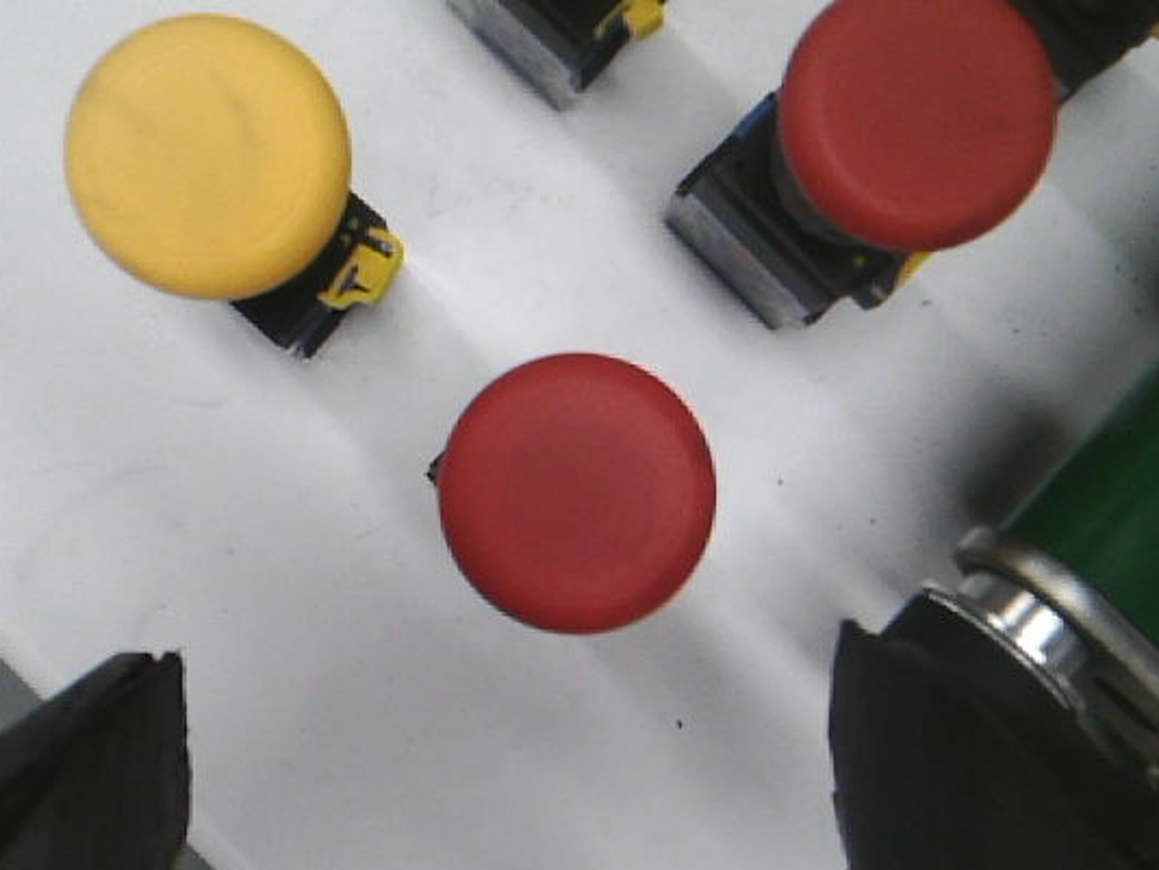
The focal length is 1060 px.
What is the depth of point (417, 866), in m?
0.214
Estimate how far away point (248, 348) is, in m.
0.213
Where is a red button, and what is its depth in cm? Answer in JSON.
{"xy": [576, 471], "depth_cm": 14.3}
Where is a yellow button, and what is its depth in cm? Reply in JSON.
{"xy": [209, 150], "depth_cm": 14.1}
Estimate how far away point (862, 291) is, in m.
0.180
